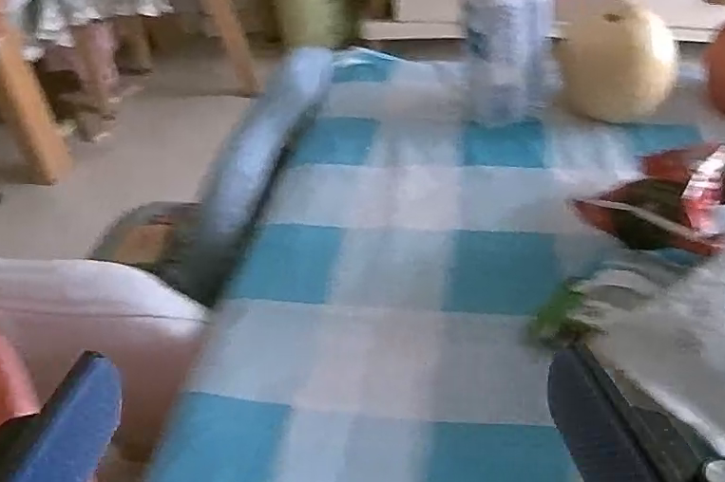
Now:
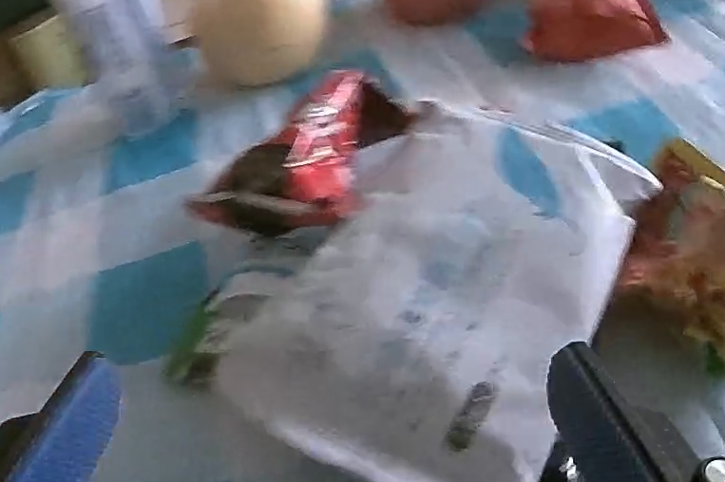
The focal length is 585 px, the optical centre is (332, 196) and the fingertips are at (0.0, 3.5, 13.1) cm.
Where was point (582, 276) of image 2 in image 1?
out of view
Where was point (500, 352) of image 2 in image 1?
out of view
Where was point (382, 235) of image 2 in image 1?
out of view
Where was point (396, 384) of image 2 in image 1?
out of view
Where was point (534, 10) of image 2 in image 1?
out of view
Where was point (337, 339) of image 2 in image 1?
[706, 336]
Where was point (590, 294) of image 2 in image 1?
out of view
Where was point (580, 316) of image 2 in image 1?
out of view
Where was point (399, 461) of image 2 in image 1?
[724, 432]
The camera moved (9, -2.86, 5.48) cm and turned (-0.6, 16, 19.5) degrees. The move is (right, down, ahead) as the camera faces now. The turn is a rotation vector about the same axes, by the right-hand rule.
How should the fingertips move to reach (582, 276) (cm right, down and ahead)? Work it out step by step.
In image 1: out of view, so can't triangulate
Estimated depth ≈ 15.3 cm
Right of the camera ≈ 7.1 cm
Down from the camera ≈ 2.3 cm
Offset = (right, down, depth) - fingertips = (7.1, 2.3, 15.3) - (0.0, 3.5, 13.1) = (7.1, -1.2, 2.2) cm
If I closed now, would that point be between the fingertips? no
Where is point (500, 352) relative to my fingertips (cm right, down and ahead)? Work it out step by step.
In image 1: out of view, so can't triangulate
Estimated depth ≈ 14.4 cm
Right of the camera ≈ 4.4 cm
Down from the camera ≈ 4.1 cm
Offset = (right, down, depth) - fingertips = (4.4, 4.1, 14.4) - (0.0, 3.5, 13.1) = (4.4, 0.6, 1.3) cm
If I closed now, would that point be between the fingertips? maybe
